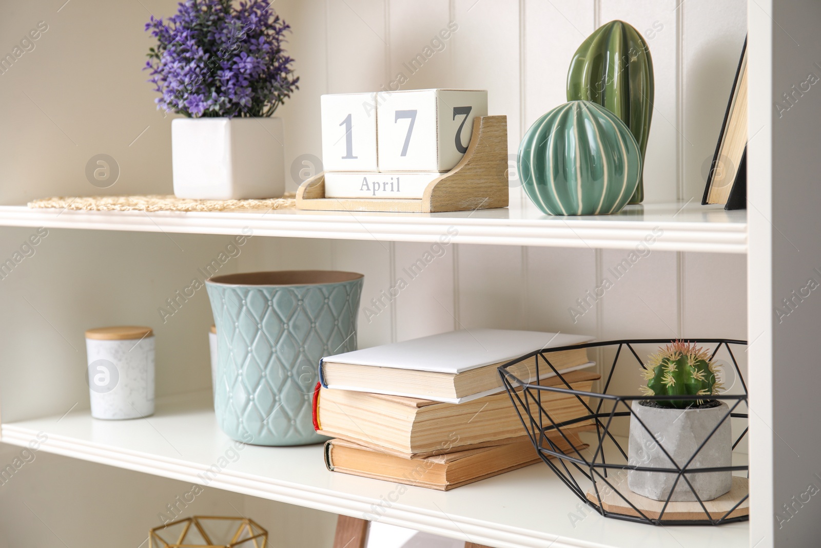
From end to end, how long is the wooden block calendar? approximately 13.9 centimetres
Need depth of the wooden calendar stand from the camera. approximately 87.2 centimetres
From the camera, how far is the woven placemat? approximately 97.6 centimetres
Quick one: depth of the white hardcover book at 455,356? approximately 88.7 centimetres
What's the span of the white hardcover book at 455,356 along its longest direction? approximately 20.7 centimetres
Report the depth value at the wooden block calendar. approximately 89.6 centimetres
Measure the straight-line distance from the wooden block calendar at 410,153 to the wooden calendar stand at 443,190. approximately 4.5 centimetres
